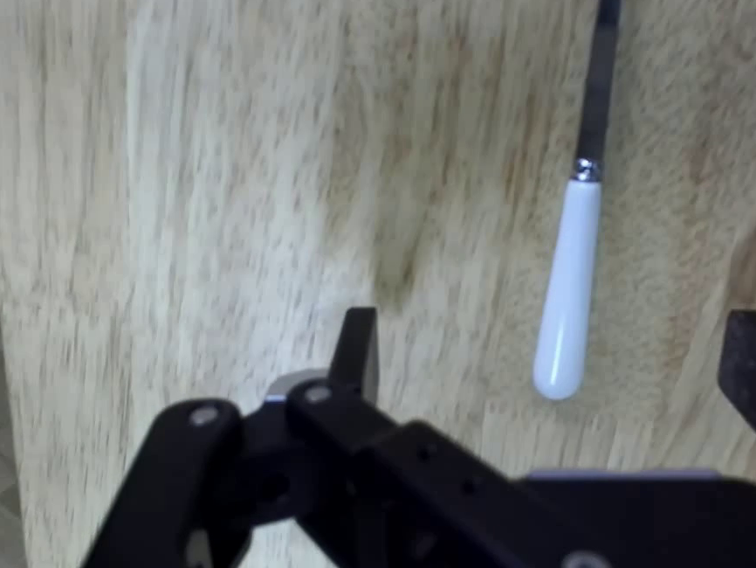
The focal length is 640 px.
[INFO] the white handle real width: 1.1 centimetres
